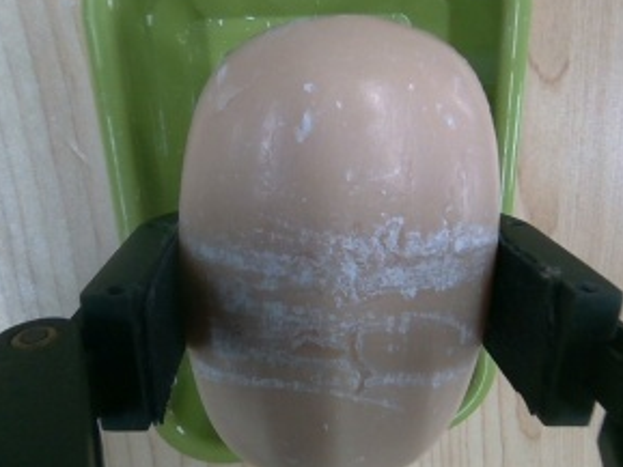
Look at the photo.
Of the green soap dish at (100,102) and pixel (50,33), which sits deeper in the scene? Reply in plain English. Between the green soap dish at (100,102) and pixel (50,33), the object deeper in the scene is pixel (50,33).
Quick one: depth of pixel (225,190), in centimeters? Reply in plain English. The distance between the lens and pixel (225,190) is 6.4 centimeters.
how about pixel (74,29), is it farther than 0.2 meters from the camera no
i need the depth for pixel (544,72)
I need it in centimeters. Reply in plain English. Pixel (544,72) sits 13.9 centimeters from the camera.
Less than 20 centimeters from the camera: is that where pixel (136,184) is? yes
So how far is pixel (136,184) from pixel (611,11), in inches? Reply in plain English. Measured in 3D, the distance from pixel (136,184) to pixel (611,11) is 5.5 inches.
